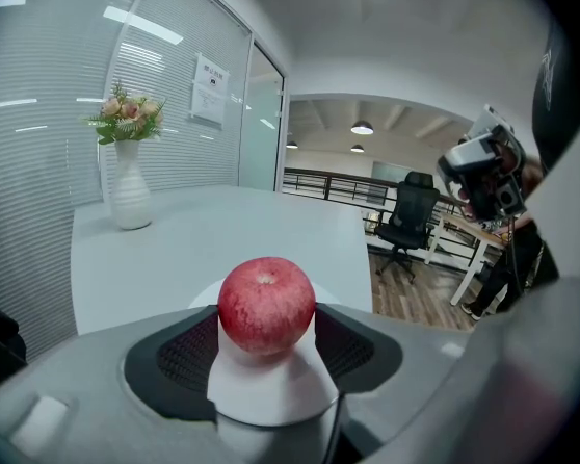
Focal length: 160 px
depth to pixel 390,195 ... 226 centimeters
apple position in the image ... 265,307
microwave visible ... no
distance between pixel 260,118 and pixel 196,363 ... 203 centimeters
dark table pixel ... not in this picture
